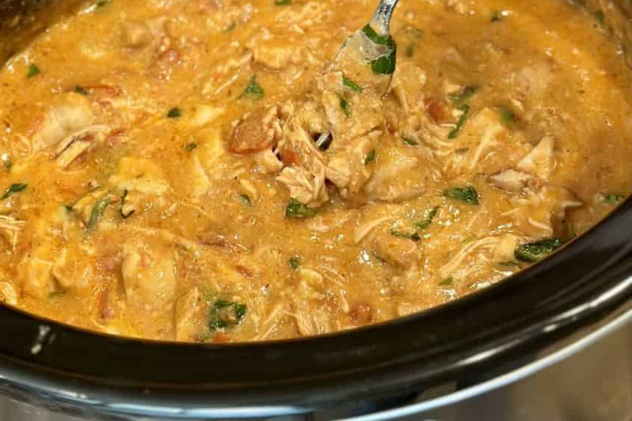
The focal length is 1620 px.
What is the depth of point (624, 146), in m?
0.64
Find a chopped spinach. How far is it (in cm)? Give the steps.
Position in the image: (385, 57)
Edges: (370, 25), (390, 74)
Apparent size = sqrt((390 - 370)**2 + (74 - 25)**2) = 53 px
Real size ~ 2.1 cm
Depth = focal length * real size / apparent size = 1620 * 2.1 / 53 = 64.2 cm
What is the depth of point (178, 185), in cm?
64.5
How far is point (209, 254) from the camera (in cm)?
61.0
